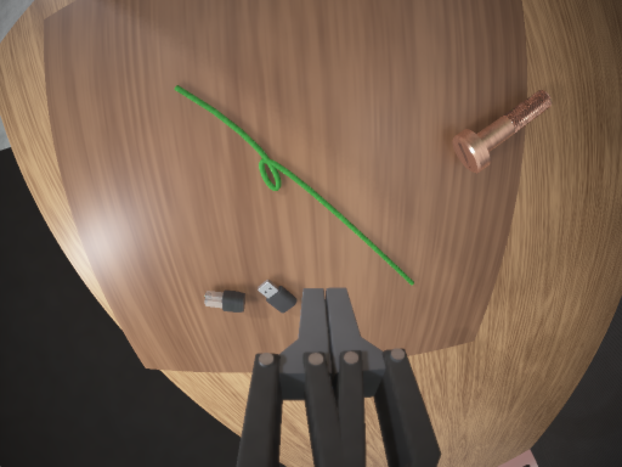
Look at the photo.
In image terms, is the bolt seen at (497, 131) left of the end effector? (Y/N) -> N
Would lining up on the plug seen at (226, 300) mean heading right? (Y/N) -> N
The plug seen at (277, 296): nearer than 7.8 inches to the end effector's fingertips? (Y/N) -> Y
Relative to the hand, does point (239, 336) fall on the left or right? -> left
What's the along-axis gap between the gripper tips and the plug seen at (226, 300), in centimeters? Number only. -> 7.2
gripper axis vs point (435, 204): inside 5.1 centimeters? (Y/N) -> N
